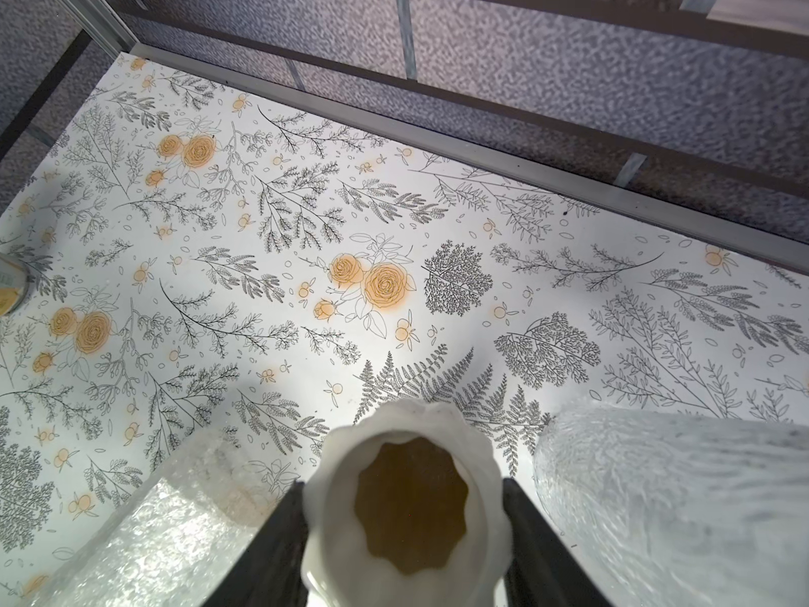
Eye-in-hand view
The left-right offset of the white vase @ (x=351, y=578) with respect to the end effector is 1.3cm to the left.
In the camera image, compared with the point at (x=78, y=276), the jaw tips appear lower.
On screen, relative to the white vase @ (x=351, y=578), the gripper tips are higher.
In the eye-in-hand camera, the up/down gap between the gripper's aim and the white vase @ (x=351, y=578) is 0.6cm down.
